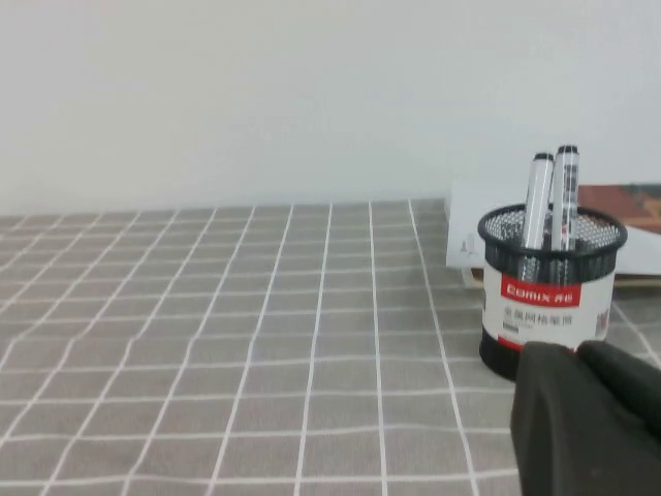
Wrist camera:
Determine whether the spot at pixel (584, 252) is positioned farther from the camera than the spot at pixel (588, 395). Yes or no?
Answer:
Yes
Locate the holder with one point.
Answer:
(549, 290)
